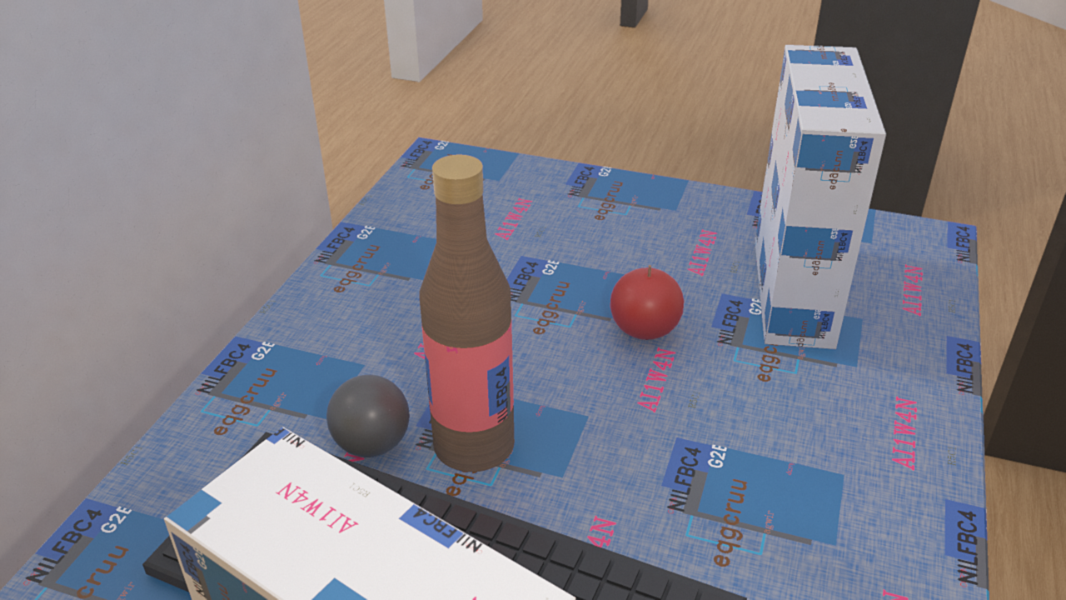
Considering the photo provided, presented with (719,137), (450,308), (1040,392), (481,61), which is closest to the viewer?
(450,308)

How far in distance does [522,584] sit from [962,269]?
670 mm

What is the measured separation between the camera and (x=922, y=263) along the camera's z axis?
2.973 ft

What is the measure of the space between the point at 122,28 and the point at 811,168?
0.575 metres

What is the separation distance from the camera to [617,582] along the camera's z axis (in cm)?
60.5

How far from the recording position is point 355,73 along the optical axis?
3.470 m

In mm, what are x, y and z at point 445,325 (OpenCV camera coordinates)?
(-56, 16, 625)

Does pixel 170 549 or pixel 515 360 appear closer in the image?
pixel 170 549

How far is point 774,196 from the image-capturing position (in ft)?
2.693

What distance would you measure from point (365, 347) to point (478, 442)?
174mm

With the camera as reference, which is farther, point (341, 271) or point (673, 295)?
point (341, 271)

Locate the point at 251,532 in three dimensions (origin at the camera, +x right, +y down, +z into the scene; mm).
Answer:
(-114, 94, 397)

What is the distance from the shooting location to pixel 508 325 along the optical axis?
2.124ft

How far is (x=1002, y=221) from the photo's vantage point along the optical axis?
2671mm

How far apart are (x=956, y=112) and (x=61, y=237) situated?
3026 mm

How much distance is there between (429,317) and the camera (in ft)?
2.070

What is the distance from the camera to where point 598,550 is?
629 millimetres
